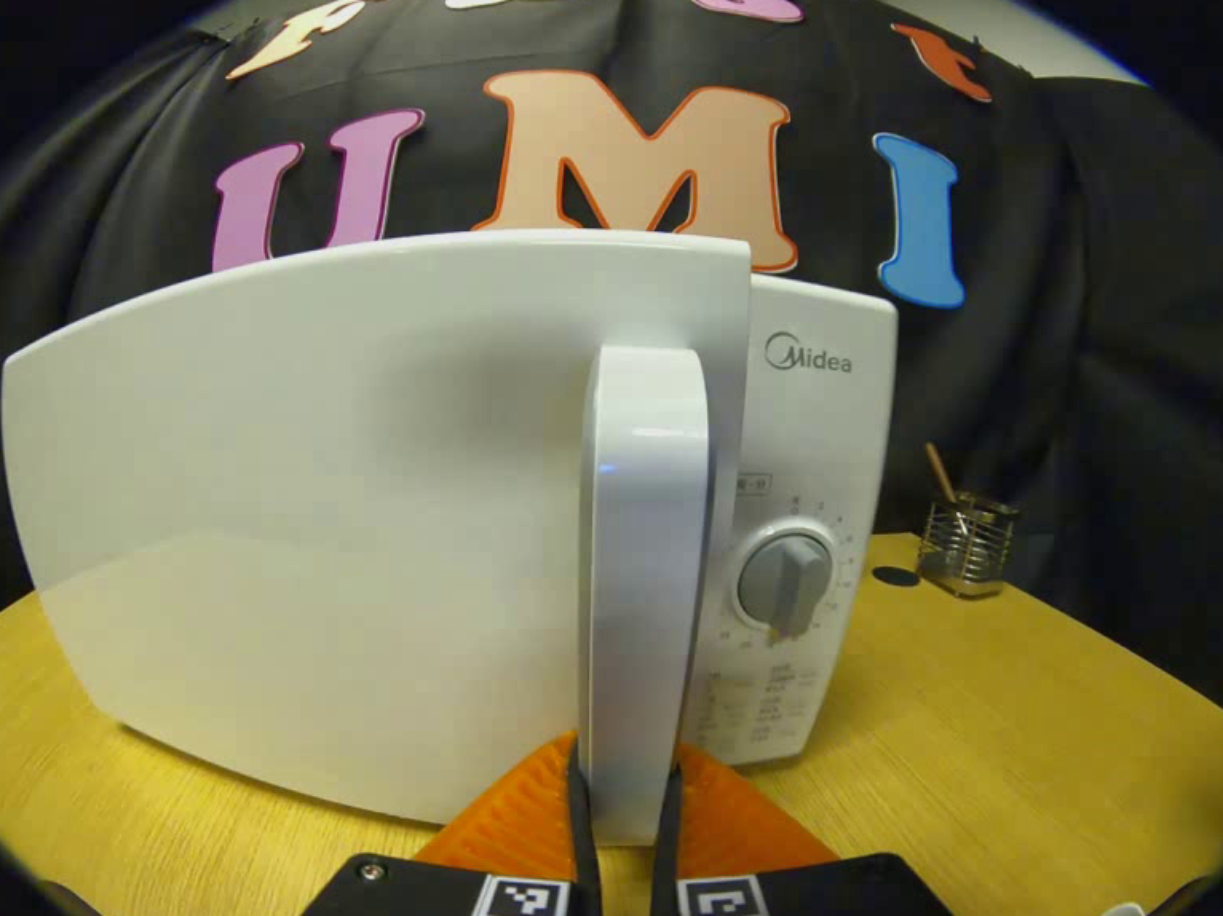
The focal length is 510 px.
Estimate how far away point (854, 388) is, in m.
0.15
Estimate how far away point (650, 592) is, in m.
0.08
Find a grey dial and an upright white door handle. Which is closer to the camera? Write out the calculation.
Grey dial: at (786, 578), depth ≈ 16.6 cm
Upright white door handle: at (644, 578), depth ≈ 7.8 cm
Comparison: 7.8 < 16.6
Closer to the camera: upright white door handle
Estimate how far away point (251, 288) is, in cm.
8.6
